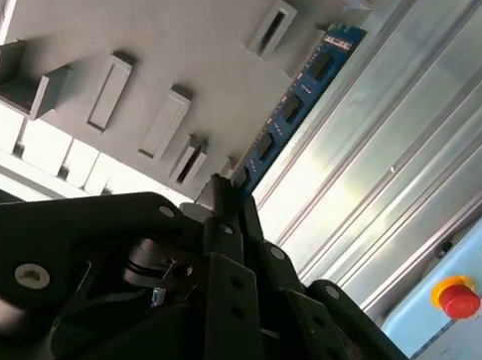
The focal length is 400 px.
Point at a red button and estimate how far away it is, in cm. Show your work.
Pixel: (460, 302)
Endpoints: (445, 288), (471, 315)
Apparent size = √((471 − 445)² + (315 − 288)²) = 37 px
Physical size ≈ 2.9 cm
Distance = focal length × physical size ÷ apparent size = 400 × 2.9 ÷ 37 = 31.4 cm
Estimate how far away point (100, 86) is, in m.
0.278
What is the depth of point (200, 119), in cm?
30.0
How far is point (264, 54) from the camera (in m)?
0.262
